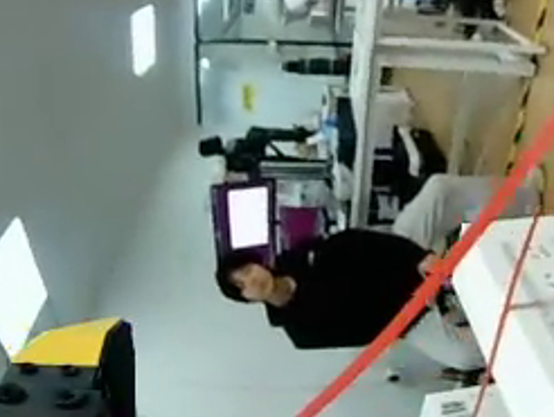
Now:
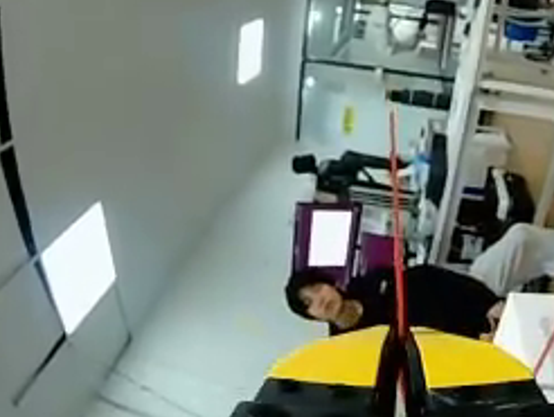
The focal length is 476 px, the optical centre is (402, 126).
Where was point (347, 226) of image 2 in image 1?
[264, 202]
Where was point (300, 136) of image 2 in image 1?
[202, 120]
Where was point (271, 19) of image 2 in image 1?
[161, 4]
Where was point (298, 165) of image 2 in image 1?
[205, 149]
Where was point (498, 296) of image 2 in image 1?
[426, 249]
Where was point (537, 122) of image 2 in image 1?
[439, 75]
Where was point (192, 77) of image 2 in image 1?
[90, 73]
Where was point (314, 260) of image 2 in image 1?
[236, 242]
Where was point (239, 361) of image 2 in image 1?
[182, 356]
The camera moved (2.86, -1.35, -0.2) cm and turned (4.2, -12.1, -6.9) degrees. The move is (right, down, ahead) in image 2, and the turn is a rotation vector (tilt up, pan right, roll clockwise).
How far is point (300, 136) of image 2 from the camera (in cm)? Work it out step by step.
In image 1: (202, 120)
Lens distortion: too large to triangulate
Depth by eye ~ 600.4 cm
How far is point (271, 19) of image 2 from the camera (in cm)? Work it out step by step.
In image 1: (161, 4)
Lens distortion: too large to triangulate
Depth by eye ~ 499.6 cm
